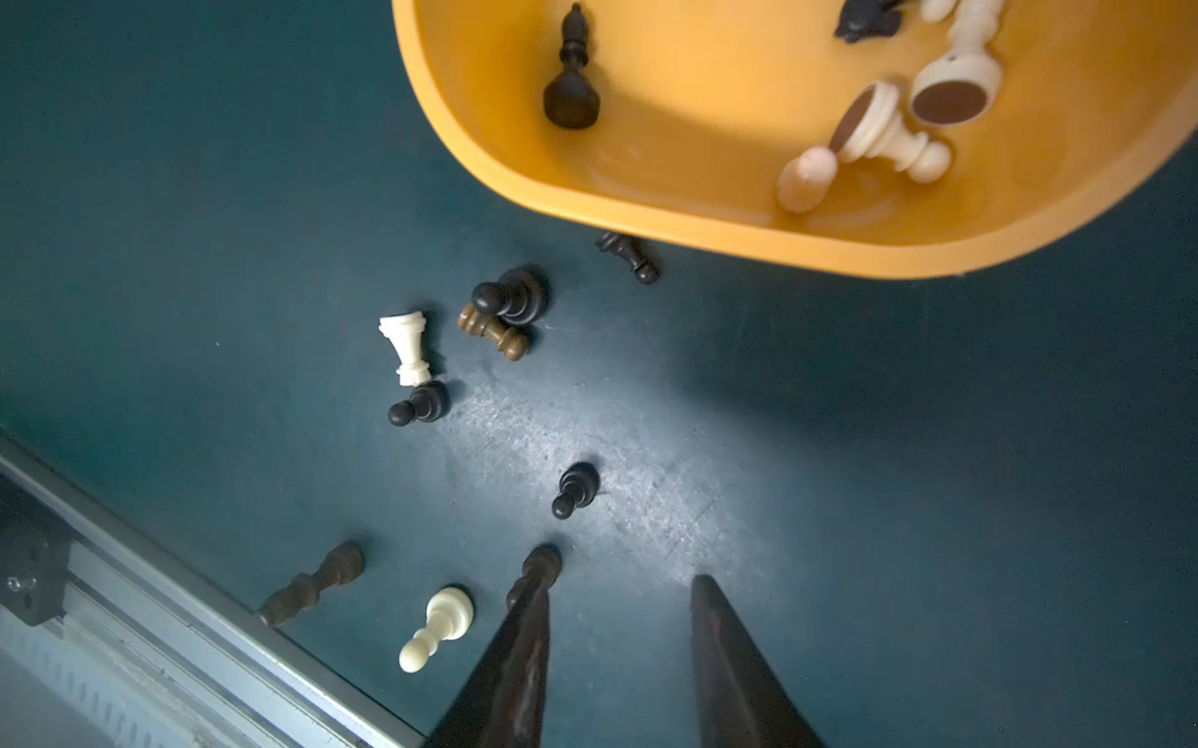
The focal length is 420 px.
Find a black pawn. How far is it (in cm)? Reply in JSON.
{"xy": [580, 479], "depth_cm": 17.4}
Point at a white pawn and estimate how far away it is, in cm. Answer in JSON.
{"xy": [451, 609], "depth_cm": 19.5}
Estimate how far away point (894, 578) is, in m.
0.16
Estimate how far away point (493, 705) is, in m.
0.06
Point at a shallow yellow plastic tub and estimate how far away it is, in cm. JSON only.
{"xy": [730, 84], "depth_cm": 14.5}
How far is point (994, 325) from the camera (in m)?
0.14
